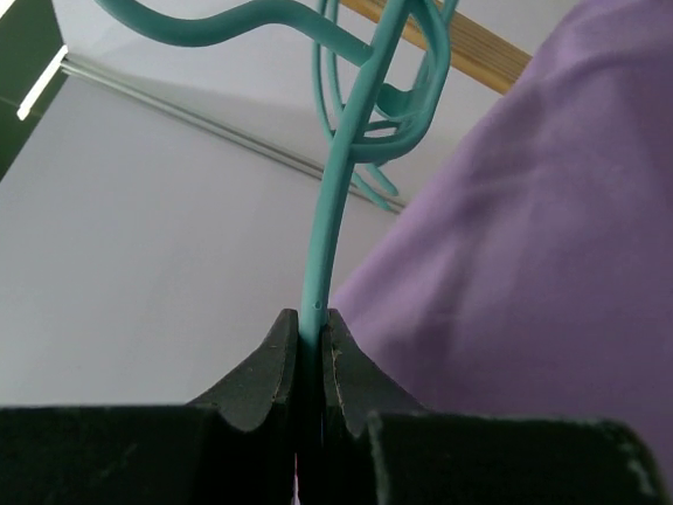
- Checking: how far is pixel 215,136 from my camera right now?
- It's roughly 103.7 centimetres from the lens.
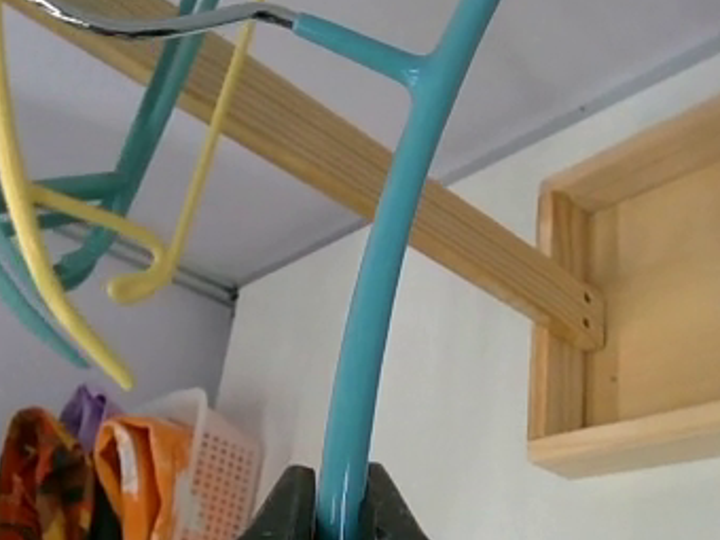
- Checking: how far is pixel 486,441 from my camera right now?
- It's roughly 67.5 centimetres from the lens.
